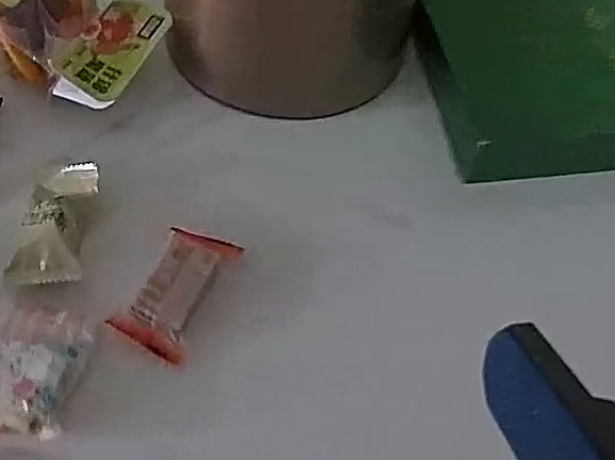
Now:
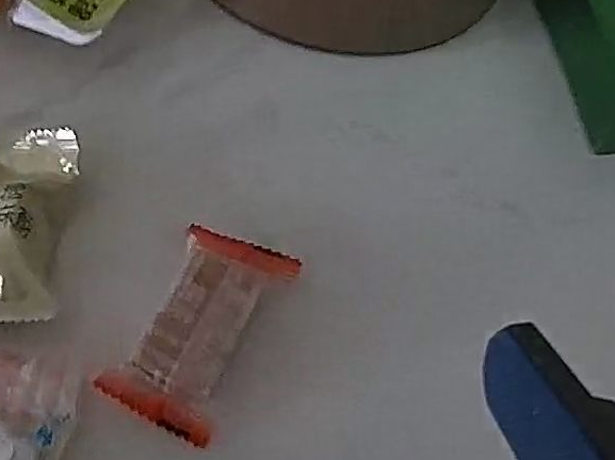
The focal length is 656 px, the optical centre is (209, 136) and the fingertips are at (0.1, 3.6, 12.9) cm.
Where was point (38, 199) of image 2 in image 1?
[71, 206]
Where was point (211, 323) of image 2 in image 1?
[182, 284]
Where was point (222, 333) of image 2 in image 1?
[189, 291]
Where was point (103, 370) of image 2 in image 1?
[112, 313]
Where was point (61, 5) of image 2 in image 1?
[87, 82]
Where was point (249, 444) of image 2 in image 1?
[210, 365]
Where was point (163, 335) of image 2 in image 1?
[152, 289]
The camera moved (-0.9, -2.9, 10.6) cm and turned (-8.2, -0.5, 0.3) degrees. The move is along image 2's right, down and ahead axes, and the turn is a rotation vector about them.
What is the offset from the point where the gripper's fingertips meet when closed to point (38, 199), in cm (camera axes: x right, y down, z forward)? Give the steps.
Same point in image 1: (71, 206)
Lens distortion: small
Without the rotation = (71, 206) rotated by (8.2, 0.5, -0.3) degrees = (78, 113)
Parallax in y = 113 - 199 = -86 px
Pixels from centre = 113 - 136 = -23 px
Depth = (focal length · move down - pixels from centre · move ahead) / parallax = (656 · (-2.9) - (-23) · 10.6) / (-86) = (-1902.4 - (-243.8)) / (-86) = -1658.6 / (-86) = 19.3 cm
Right of the camera = (x - centre x) · depth / focal length = (38 - 209) · 19.3 / 656 = -5.0 cm
Down from the camera = (y - centre y) · depth / focal length = (199 - 136) · 19.3 / 656 = 1.9 cm
From the fingertips = (right, down, depth) - fingertips = (-5.0, 1.9, 19.3) - (0.1, 3.6, 12.9) = (-5.1, -1.7, 6.4) cm
Would the fingertips close on that exact spot? no
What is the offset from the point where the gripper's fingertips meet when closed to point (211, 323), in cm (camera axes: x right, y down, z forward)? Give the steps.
Same point in image 1: (182, 284)
Lens distortion: small
Without the rotation = (182, 284) rotated by (8.2, 0.5, -0.3) degrees = (189, 188)
Parallax in y = 188 - 323 = -135 px
Pixels from centre = 188 - 136 = 52 px
Depth = (focal length · move down - pixels from centre · move ahead) / parallax = (656 · (-2.9) - 52 · 10.6) / (-135) = (-1902.4 - 551.2) / (-135) = -2453.6 / (-135) = 18.2 cm
Right of the camera = (x - centre x) · depth / focal length = (211 - 209) · 18.2 / 656 = 0.1 cm
Down from the camera = (y - centre y) · depth / focal length = (323 - 136) · 18.2 / 656 = 5.2 cm
From the fingertips = (right, down, depth) - fingertips = (0.1, 5.2, 18.2) - (0.1, 3.6, 12.9) = (0.0, 1.6, 5.3) cm
Would the fingertips close on that exact spot? no
